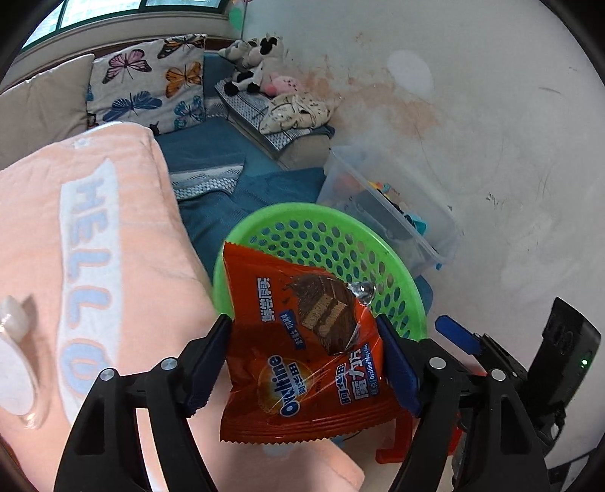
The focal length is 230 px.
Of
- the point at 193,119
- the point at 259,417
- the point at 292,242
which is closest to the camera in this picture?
the point at 259,417

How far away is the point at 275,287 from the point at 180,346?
113mm

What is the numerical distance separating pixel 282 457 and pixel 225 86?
134.0 centimetres

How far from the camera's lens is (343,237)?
35.1 centimetres

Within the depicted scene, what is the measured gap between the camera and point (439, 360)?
69mm

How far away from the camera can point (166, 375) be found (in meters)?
0.062

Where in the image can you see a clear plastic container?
(14, 382)

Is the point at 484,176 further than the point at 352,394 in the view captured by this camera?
Yes

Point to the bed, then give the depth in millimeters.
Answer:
[114,264], 173 millimeters

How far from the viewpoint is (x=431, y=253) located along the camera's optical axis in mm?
491

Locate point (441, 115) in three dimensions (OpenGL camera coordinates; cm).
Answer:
(47.1, 47.9, -57.1)

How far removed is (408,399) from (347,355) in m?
0.037

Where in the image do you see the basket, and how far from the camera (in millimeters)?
(264,215), 266 millimeters

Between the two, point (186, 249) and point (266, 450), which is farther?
point (186, 249)

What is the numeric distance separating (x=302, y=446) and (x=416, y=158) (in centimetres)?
86.6

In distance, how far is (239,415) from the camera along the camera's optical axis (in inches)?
3.34

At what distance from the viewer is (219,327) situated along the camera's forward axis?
0.320 feet

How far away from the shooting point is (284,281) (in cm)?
11.8

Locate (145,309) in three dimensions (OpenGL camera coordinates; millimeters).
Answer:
(-136, -45, -166)

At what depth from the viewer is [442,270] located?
0.785 m
